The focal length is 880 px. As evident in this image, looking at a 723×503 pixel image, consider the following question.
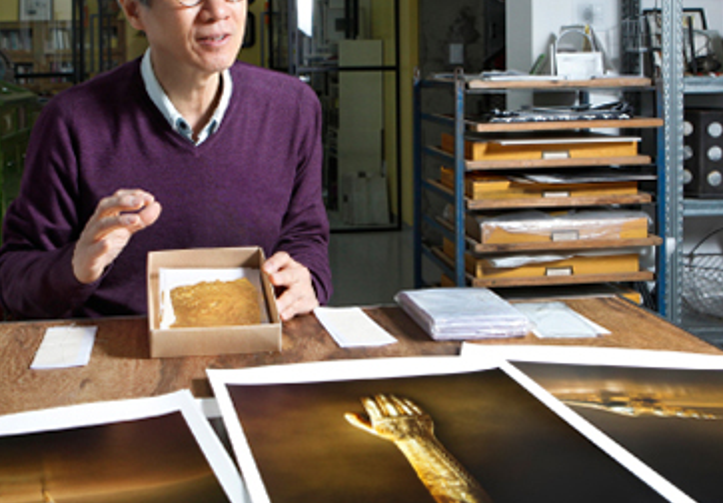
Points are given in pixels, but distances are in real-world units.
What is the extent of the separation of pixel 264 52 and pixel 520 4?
3674mm

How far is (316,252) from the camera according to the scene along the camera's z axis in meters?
1.65

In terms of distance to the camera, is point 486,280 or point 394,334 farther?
point 486,280

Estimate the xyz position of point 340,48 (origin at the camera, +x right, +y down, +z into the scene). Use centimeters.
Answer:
(-16, -157, 675)

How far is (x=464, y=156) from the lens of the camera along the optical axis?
127 inches

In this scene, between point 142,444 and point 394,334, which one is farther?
point 394,334

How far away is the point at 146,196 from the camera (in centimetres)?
108

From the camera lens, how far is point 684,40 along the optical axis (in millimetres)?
3616

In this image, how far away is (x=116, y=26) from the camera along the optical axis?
661 centimetres

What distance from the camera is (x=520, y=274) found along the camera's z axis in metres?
3.24

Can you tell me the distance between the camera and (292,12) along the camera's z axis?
6660mm

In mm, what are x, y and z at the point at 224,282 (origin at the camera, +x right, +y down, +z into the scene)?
(-190, 43, 1216)

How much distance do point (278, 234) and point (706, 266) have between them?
2.68 m

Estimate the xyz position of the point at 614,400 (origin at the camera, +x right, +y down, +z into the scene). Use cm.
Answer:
(26, 15, 94)

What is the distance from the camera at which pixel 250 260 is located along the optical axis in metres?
1.28

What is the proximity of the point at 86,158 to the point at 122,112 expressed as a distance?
11 cm

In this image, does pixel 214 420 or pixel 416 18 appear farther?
pixel 416 18

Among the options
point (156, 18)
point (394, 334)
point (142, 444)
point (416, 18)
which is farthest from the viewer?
point (416, 18)

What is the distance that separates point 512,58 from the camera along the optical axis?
380 cm

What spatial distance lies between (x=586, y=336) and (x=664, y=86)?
237cm

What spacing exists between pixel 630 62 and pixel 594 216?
789mm

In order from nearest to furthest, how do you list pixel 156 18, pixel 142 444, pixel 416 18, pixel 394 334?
pixel 142 444 → pixel 394 334 → pixel 156 18 → pixel 416 18

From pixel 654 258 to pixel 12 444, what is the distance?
2.93m
